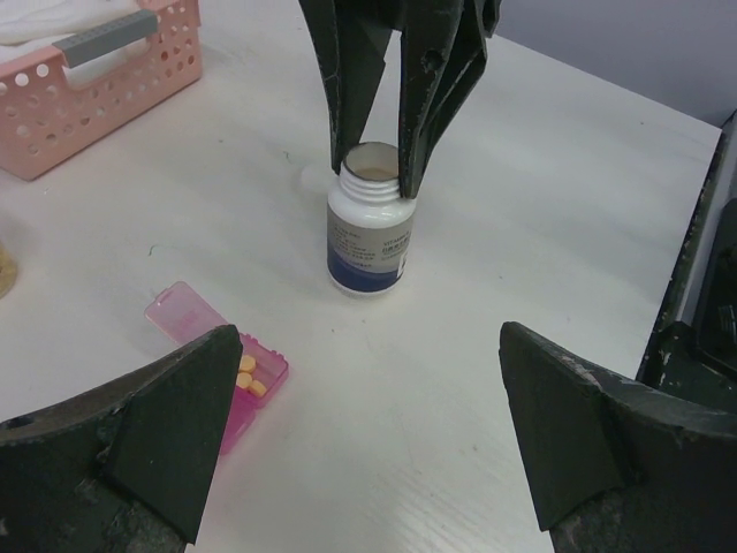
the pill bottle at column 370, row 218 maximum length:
0.093 m
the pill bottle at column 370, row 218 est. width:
0.046 m
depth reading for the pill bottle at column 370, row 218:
0.233 m
